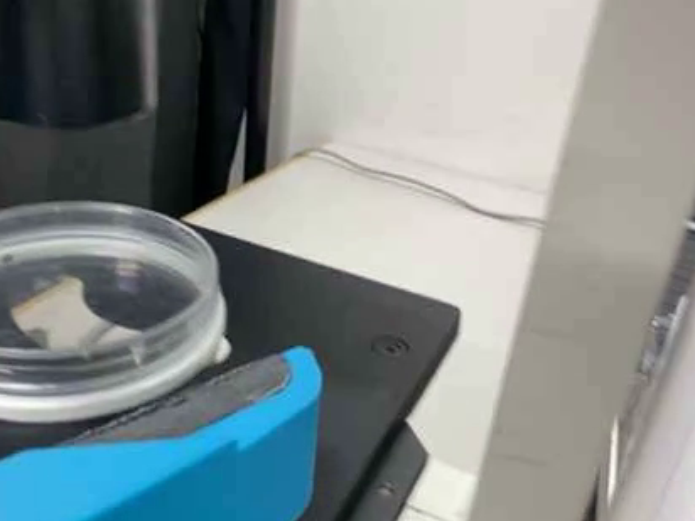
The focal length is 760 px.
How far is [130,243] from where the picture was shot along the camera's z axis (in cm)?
27.1

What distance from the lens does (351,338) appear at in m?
0.26

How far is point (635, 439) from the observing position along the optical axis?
20.2cm

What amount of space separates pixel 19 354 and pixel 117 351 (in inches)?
0.97

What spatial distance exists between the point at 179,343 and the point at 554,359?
113mm

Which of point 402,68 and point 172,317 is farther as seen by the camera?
point 402,68

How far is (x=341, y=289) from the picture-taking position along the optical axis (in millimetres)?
286

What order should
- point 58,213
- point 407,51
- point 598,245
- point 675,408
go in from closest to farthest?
point 598,245 < point 675,408 < point 58,213 < point 407,51

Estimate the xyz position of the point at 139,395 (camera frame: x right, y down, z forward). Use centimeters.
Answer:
(-5.8, 3.8, 20.8)

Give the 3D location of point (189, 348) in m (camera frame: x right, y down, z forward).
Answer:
(-0.047, 0.026, 0.224)

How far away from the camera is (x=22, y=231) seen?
0.26 m

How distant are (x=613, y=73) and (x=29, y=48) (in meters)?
0.12

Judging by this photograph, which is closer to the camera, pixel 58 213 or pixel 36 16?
pixel 36 16

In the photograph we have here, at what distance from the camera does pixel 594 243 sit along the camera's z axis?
0.14 metres

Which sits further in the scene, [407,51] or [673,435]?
[407,51]

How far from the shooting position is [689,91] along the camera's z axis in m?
0.12

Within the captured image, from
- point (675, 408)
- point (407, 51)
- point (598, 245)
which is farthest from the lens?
point (407, 51)

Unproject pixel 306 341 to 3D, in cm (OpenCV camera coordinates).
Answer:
(-1.4, 2.7, 25.3)

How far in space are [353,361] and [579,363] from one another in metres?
0.11

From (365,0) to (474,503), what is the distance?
2.836 feet

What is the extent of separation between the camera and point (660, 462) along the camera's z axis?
0.19m

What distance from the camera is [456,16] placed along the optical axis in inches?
36.01
